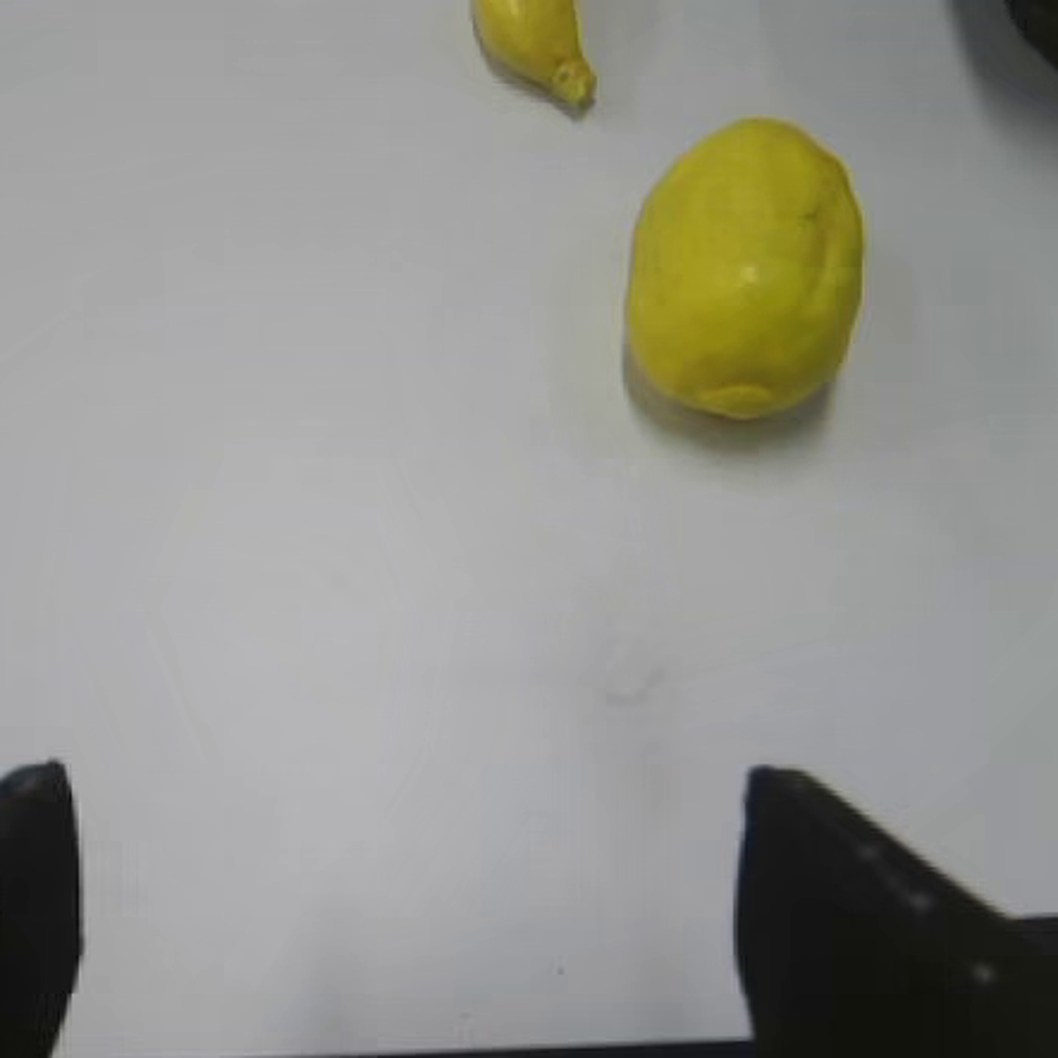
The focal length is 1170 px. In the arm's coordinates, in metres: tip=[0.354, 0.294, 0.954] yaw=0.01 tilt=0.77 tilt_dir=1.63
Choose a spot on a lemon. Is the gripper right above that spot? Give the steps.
Lemon: pixel (751, 232)
Going straight down, the gripper lands at: (431, 977)
Gap right in the image ≈ 0.087 m
Gap up in the image ≈ 0.180 m
Image right, in the arm's axes = (cos(yaw), sin(yaw)) = (cos(0.01), sin(0.01)) = (1.000, 0.010)
Image up, in the arm's axes = (-sin(yaw), cos(yaw)) = (-0.010, 1.000)
Move = gap right * image right + gap up * image up = 0.087 * (1.000, 0.010) + 0.180 * (-0.010, 1.000) = (0.085, 0.181) m
Goal = tip + move = (0.354, 0.294) + (0.085, 0.181) = (0.439, 0.475) m
Distance to move = sqrt(0.085^2 + 0.181^2) = 0.200 m
Lined up (within 0.02 m)? 0.200 >= 0.02, so no
